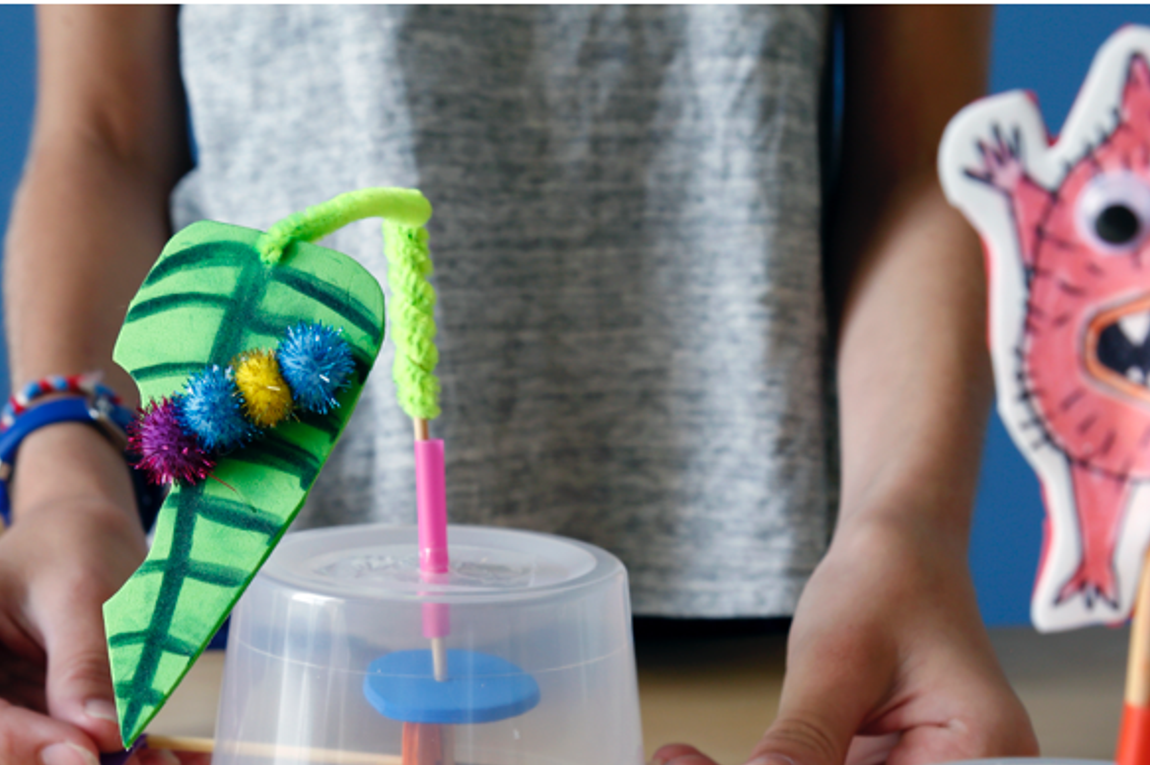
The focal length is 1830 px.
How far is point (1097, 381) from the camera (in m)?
0.32
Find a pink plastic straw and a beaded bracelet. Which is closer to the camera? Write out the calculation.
Pink plastic straw: pixel (432, 527), depth ≈ 43.4 cm
Beaded bracelet: pixel (54, 389), depth ≈ 58.0 cm
Compare the depths: 43.4 < 58.0
Closer to the camera: pink plastic straw
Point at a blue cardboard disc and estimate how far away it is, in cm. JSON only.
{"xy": [450, 695], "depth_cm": 40.9}
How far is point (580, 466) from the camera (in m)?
0.68
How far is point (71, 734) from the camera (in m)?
0.46
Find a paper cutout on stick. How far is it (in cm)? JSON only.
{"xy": [243, 484], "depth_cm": 40.0}
